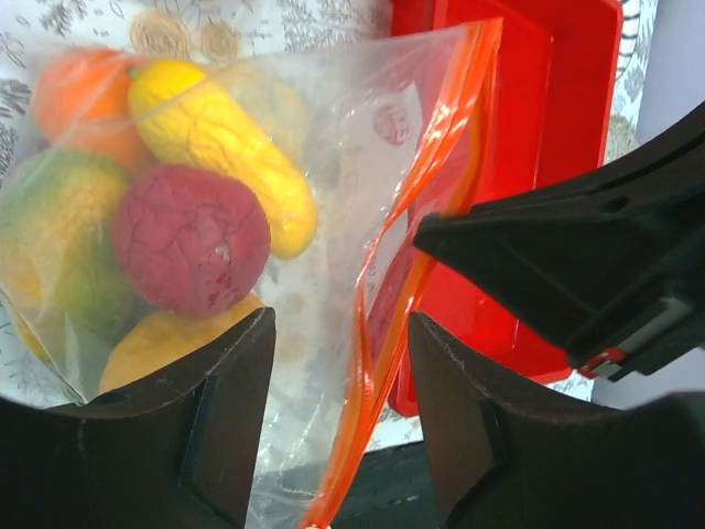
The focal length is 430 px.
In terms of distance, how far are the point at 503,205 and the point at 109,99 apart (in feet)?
0.648

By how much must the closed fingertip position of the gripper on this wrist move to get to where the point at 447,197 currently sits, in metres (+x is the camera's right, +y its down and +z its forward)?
(0.048, -0.050, 0.043)

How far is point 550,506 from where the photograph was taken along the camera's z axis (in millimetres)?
53

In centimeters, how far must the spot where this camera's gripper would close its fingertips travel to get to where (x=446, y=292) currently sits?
35.5

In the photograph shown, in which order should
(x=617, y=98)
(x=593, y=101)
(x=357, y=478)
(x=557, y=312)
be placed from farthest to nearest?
(x=617, y=98) → (x=593, y=101) → (x=357, y=478) → (x=557, y=312)

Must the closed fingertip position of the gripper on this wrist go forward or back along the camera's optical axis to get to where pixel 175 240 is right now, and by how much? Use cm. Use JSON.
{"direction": "forward", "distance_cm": 4.1}

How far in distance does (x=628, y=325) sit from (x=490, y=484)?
0.395 feet

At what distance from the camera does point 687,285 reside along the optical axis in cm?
14.8

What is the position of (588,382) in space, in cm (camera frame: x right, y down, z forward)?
(41.5, 19.3, 72.5)

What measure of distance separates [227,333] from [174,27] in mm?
272

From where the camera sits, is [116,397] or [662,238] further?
[662,238]

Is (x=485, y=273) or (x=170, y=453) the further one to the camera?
(x=485, y=273)

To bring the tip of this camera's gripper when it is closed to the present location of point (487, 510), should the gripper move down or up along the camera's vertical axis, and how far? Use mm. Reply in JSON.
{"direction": "down", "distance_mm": 22}

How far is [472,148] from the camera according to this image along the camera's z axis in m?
0.180

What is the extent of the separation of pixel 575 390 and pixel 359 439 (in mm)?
638

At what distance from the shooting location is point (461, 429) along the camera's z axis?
81 mm

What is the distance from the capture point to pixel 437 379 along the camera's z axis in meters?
0.100

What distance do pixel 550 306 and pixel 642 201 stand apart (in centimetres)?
5.6

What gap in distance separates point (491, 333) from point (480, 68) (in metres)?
0.426

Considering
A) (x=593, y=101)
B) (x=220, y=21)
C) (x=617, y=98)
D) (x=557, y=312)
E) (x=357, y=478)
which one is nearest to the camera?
(x=557, y=312)

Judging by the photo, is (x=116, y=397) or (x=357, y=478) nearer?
(x=116, y=397)

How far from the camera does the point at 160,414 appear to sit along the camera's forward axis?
6.1 centimetres

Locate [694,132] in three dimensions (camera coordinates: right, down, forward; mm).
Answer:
(121, -47, 148)

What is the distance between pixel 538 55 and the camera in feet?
1.709

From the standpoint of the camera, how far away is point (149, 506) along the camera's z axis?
6.2cm

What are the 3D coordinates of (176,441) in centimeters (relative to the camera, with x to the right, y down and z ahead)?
(-2.5, 2.6, 6.5)

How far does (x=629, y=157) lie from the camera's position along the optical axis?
167 mm
